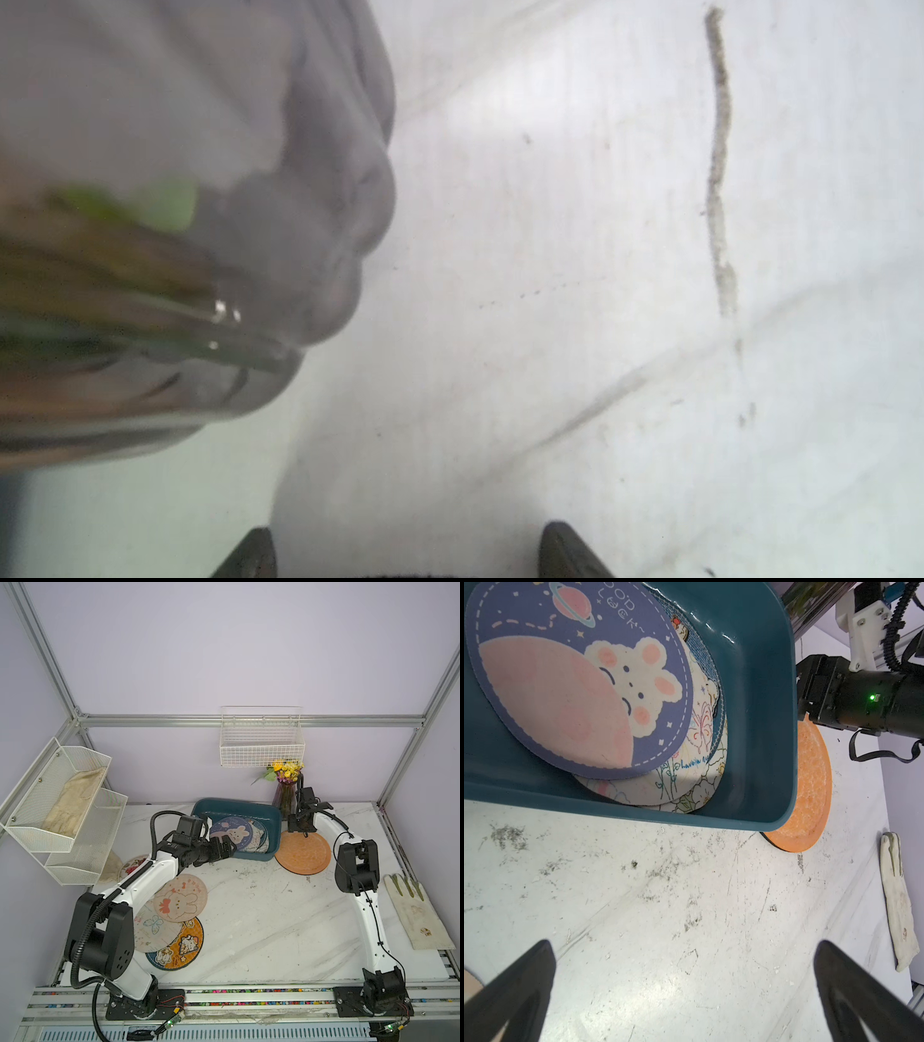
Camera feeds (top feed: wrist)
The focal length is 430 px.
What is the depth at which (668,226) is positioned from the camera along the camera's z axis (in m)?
0.107

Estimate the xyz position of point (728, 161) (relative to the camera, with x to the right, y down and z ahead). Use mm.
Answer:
(61, -27, 110)

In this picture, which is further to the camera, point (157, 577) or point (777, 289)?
point (777, 289)

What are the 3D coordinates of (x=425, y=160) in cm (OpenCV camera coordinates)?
(-0.9, -2.8, 10.1)

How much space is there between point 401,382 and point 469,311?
0.073 feet

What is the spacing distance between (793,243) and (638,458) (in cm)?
5.8

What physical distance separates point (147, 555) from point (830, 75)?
0.625 ft

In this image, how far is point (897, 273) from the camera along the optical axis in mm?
111

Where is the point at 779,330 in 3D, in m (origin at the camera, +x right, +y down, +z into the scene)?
(0.071, 0.009, 0.107)

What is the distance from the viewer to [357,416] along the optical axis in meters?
0.095

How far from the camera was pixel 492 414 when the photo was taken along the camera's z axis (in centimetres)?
9.9

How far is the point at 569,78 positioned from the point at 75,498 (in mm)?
148

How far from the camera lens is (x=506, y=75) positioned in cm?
10.5

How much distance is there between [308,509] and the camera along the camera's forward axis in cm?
9.2

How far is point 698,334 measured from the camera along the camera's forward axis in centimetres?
10.5

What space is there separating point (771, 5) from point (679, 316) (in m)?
0.072

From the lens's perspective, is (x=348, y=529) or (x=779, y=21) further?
(x=779, y=21)

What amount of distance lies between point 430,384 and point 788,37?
0.372 feet

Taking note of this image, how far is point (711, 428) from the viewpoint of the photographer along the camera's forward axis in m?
0.104

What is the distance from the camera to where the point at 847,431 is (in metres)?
0.107
